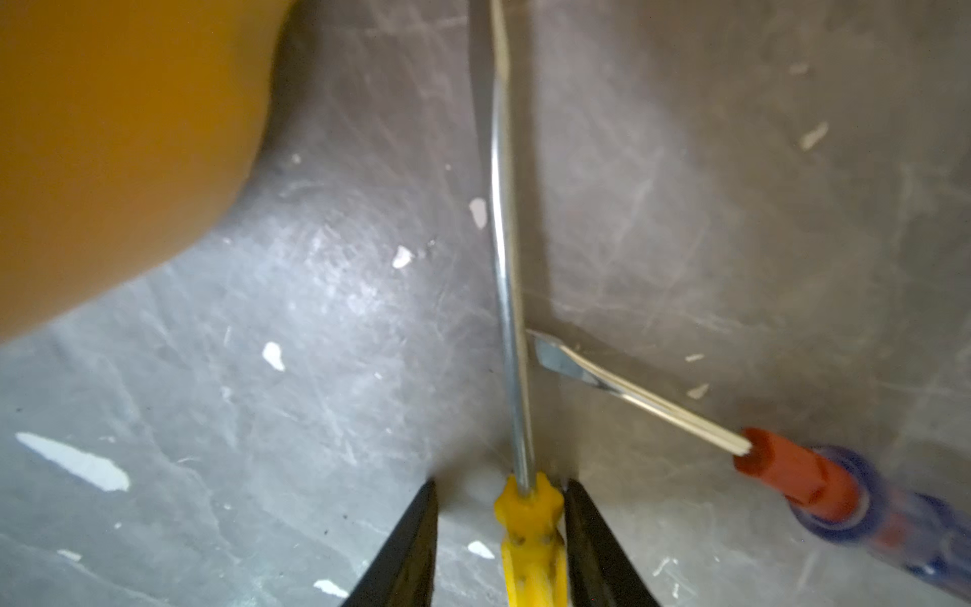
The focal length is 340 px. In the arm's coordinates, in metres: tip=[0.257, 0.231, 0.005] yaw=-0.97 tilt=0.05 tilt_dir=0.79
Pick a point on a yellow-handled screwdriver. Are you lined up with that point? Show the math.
Yellow-handled screwdriver: pixel (530, 536)
Going straight down, the gripper lands at: (490, 498)
Error right in the picture ≈ 0.010 m
Error up in the picture ≈ 0.002 m
Picture right, in the arm's axes = (cos(yaw), sin(yaw)) = (cos(-0.97), sin(-0.97)) = (0.565, -0.825)
Picture up, in the arm's axes = (-sin(yaw), cos(yaw)) = (0.825, 0.565)
Move = error right × picture right + error up × picture up = 0.010 × (0.565, -0.825) + 0.002 × (0.825, 0.565) = (0.007, -0.007) m
Target = tip + move = (0.257, 0.231) + (0.007, -0.007) = (0.264, 0.224) m
Distance to move = √(0.007² + (-0.007)²) = 0.010 m
Lined up (within 0.02 m)? 0.010 < 0.02, so yes
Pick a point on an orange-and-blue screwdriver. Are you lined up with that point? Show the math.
Orange-and-blue screwdriver: pixel (798, 472)
Going straight down, the gripper lands at: (490, 498)
Error right in the picture ≈ 0.066 m
Error up in the picture ≈ 0.024 m
Picture right, in the arm's axes = (cos(yaw), sin(yaw)) = (cos(-0.97), sin(-0.97)) = (0.565, -0.825)
Picture up, in the arm's axes = (-sin(yaw), cos(yaw)) = (0.825, 0.565)
Move = error right × picture right + error up × picture up = 0.066 × (0.565, -0.825) + 0.024 × (0.825, 0.565) = (0.057, -0.041) m
Target = tip + move = (0.257, 0.231) + (0.057, -0.041) = (0.314, 0.190) m
Distance to move = √(0.057² + (-0.041)²) = 0.070 m
Lined up (within 0.02 m)? 0.070 ≥ 0.02, so no
